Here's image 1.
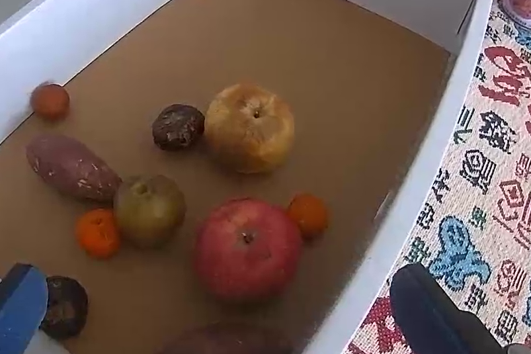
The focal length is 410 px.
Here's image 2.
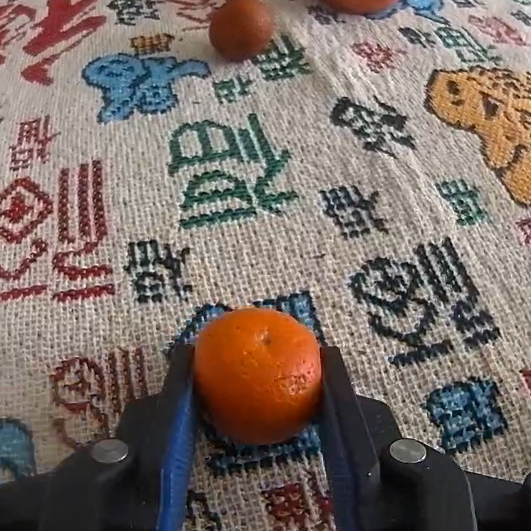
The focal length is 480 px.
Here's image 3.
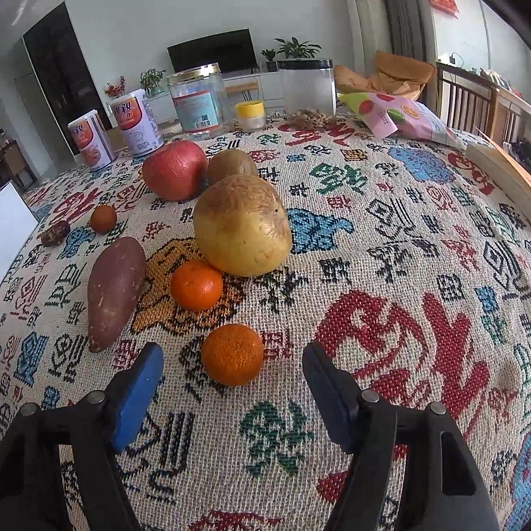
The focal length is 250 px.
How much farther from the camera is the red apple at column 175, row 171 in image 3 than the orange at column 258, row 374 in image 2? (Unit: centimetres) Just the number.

11.3

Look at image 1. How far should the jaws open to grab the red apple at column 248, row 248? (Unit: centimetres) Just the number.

5.9

